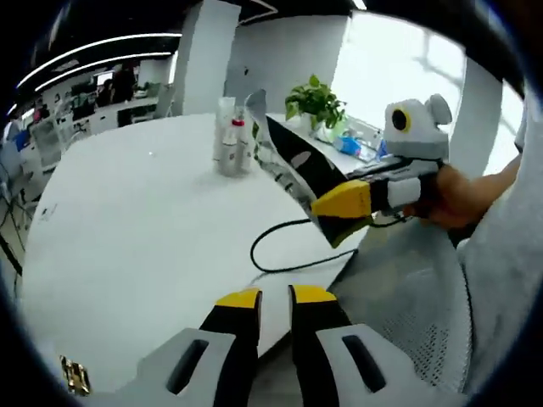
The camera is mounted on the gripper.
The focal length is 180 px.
Query: the white worktop located at column 127, row 229 or the tube located at column 293, row 153 nearer to camera
Result: the tube
Query: Compare the point at column 413, row 147 with the point at column 318, row 140: which one is closer to the camera?
Result: the point at column 413, row 147
Query: camera-to-point at column 281, row 111 minus camera-to-point at column 163, row 163?
Result: 217.6 cm
Query: Please tell me the depth of the point at column 142, row 174 as seen from the camera.
Result: 36.6 cm
Query: is the point at column 159, row 309 nearer to camera compared to the point at column 179, row 295
Write 1 for yes and 0 for no.
Result: 1
Query: Distance, the point at column 281, row 111 to the white worktop located at column 127, row 229?
Result: 283.6 cm
Query: How much is the distance from the tube located at column 293, row 153 to the point at column 142, row 174?
Result: 42.1 cm
